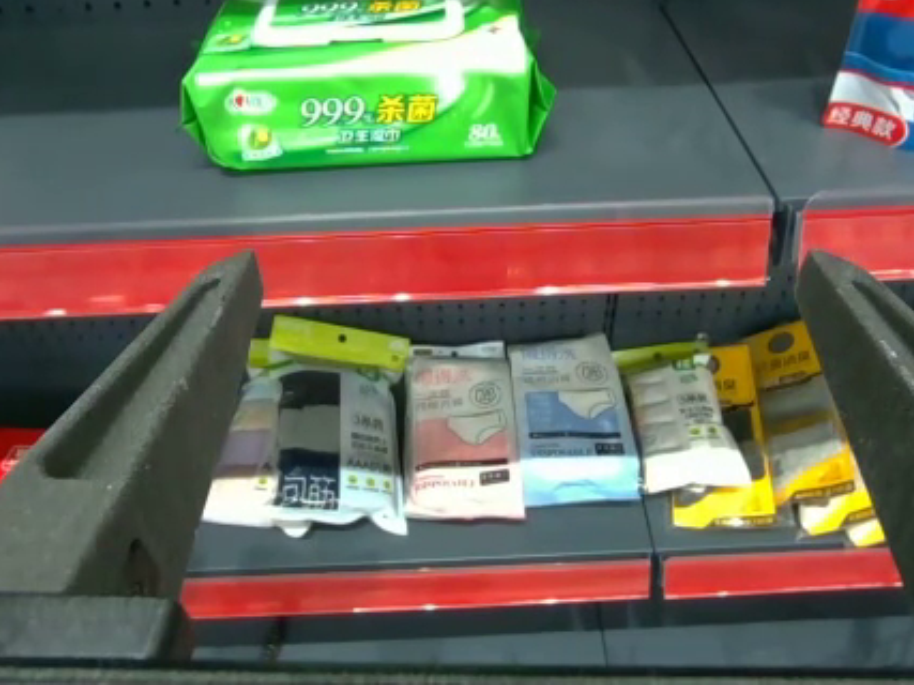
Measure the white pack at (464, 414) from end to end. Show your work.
Physical size ≈ 19.4 cm
Edge pixels: (464, 347), (464, 519)
Apparent size = 519 - 347 = 172 px
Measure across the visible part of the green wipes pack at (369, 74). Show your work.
Physical size ≈ 18.6 cm
Edge pixels: (183, 84), (535, 66)
Apparent size = √((535 - 183)² + (84 - 66)²) = 352 px
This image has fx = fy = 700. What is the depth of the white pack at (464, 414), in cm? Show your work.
Distance = focal length × physical size / apparent size = 700 × 19.4 / 172 = 79.0 cm
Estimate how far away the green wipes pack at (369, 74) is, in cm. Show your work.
Distance = focal length × physical size / apparent size = 700 × 18.6 / 352 = 37.0 cm
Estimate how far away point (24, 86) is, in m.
0.507
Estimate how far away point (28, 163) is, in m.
0.429
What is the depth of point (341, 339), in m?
0.806
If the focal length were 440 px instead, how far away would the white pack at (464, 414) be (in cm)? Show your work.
Distance = focal length × physical size / apparent size = 440 × 19.4 / 172 = 49.6 cm
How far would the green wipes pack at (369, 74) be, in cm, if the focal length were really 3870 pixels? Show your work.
Distance = focal length × physical size / apparent size = 3870 × 18.6 / 352 = 204.5 cm
